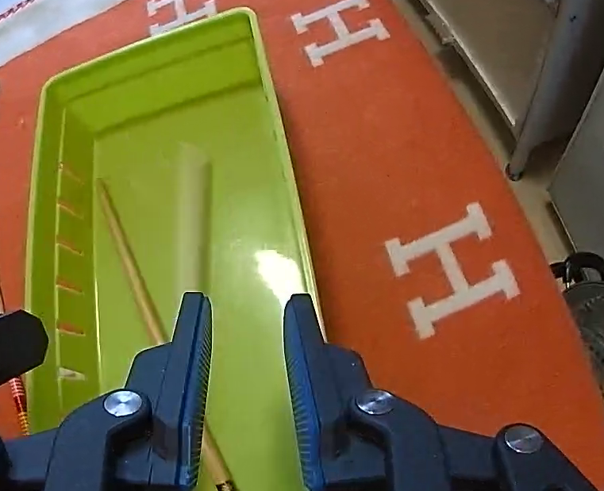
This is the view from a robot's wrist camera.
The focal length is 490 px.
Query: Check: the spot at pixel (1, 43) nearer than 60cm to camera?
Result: yes
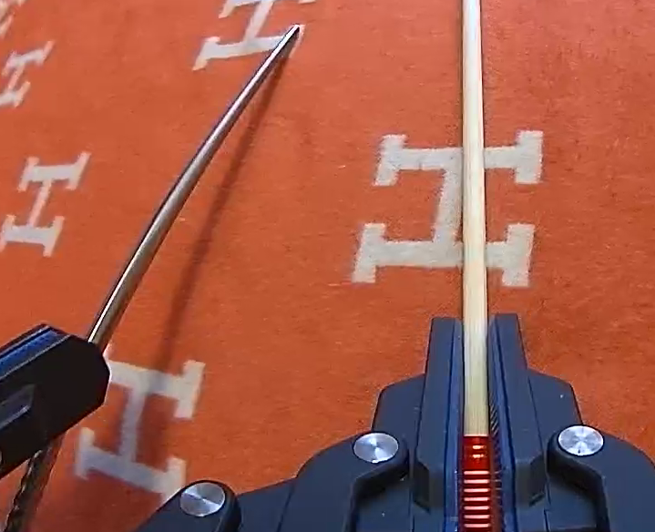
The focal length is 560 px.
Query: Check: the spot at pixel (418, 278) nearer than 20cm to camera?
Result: yes
